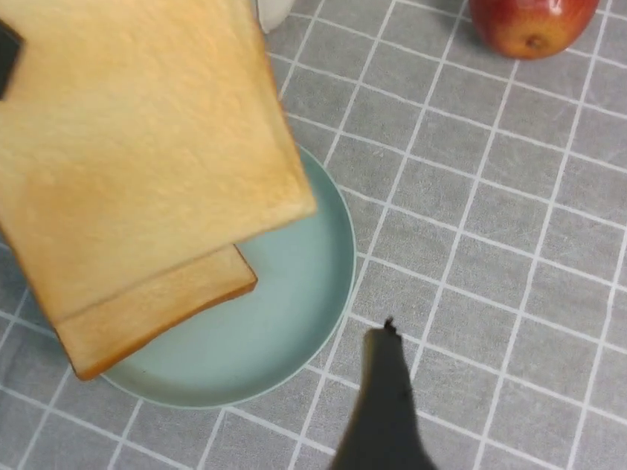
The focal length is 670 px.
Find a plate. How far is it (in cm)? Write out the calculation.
Pixel: (272, 306)
Edges: (173, 407), (347, 209)
Size in pixels = sqrt((347 - 173)**2 + (407 - 209)**2) = 264 px
Real size ~ 15.9 cm
Distance = focal length * real size / size in pixels = 670 * 15.9 / 264 = 40.4 cm
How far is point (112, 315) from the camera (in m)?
0.39
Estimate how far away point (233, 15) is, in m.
0.25
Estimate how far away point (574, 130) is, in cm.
45.7
